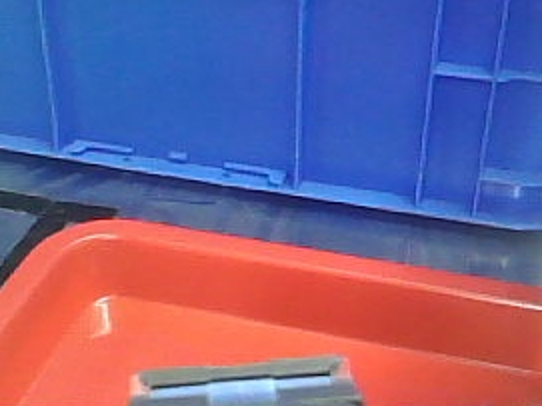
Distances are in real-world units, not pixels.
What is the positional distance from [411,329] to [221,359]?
82mm

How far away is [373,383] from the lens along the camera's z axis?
0.408 metres

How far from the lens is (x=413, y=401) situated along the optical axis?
40.0cm

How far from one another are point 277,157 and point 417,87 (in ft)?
0.284

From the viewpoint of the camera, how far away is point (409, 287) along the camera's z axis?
415 millimetres

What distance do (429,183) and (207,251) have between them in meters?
0.130

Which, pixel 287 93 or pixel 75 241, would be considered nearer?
pixel 75 241

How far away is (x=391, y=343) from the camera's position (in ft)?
1.393

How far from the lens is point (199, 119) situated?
0.521 metres

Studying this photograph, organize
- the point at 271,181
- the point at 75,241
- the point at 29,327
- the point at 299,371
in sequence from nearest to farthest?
1. the point at 299,371
2. the point at 29,327
3. the point at 75,241
4. the point at 271,181

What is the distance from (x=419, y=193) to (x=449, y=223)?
0.077 ft

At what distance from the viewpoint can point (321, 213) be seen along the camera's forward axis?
1.696ft

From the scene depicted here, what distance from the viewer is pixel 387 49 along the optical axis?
0.469 meters

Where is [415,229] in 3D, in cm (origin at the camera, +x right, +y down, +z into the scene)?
(7.4, 1.3, 50.4)

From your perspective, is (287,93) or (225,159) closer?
(287,93)

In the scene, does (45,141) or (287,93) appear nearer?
(287,93)

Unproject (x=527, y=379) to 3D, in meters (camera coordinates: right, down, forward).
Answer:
(0.106, 0.073, 0.410)

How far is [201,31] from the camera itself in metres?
0.491

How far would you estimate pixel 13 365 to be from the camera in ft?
1.295

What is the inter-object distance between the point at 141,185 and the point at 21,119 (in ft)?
0.260

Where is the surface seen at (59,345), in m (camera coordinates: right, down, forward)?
(-0.091, 0.061, 0.423)

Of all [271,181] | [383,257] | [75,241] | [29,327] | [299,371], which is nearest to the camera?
[299,371]
